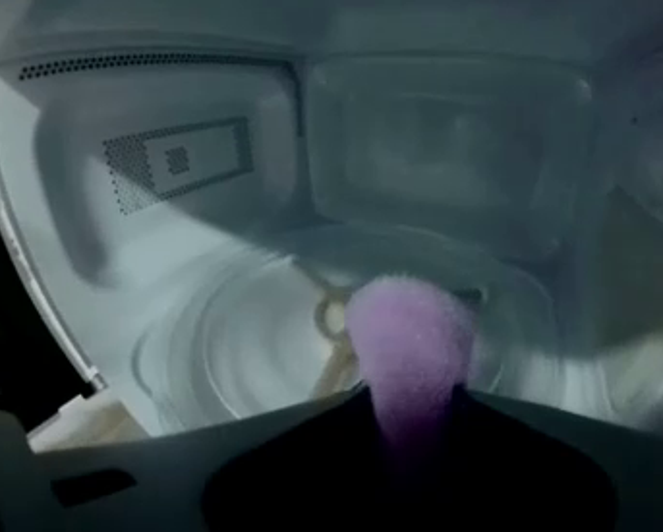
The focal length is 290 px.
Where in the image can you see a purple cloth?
[410, 339]

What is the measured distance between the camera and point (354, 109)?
28.2 cm

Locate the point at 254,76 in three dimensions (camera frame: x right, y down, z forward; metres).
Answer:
(-0.083, -0.180, 0.257)

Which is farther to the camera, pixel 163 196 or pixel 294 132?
pixel 294 132

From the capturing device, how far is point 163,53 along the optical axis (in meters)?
0.181

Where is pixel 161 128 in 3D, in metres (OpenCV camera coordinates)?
(-0.141, -0.105, 0.215)

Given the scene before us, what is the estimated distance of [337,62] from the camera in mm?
263

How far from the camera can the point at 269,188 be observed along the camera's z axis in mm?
324

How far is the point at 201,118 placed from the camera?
0.240 meters

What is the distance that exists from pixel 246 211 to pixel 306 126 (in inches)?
4.56

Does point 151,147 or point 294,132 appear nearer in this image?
point 151,147

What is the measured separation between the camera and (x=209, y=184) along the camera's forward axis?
27.0 centimetres

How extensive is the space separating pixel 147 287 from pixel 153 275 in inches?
0.43

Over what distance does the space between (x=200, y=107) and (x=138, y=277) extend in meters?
0.150

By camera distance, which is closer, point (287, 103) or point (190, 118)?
point (190, 118)

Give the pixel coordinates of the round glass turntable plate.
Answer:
(254, 339)

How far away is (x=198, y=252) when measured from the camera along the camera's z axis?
0.276 m

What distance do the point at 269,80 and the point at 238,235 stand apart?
0.160m

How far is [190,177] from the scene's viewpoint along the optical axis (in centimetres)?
25.2
